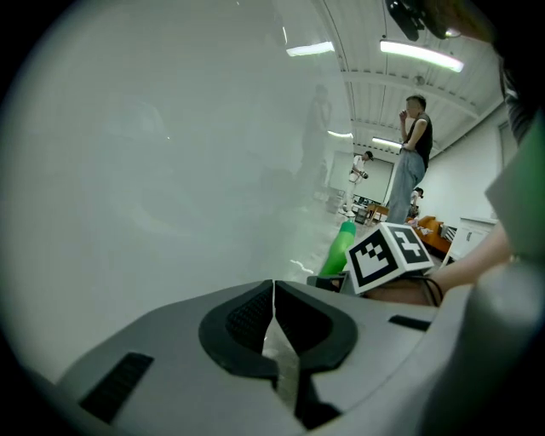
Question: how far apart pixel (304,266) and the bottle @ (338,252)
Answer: Roughly 0.296 m.

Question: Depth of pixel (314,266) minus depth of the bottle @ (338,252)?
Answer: Roughly 0.277 m.

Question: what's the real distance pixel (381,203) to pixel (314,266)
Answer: Roughly 6.418 m.

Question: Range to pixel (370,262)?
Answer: Roughly 0.125 m.

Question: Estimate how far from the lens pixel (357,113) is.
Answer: Roughly 2.749 m.

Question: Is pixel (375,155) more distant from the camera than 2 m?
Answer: Yes.

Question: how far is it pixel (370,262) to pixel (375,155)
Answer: Roughly 6.839 m.

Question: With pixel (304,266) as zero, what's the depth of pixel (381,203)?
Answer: Roughly 4.239 m.

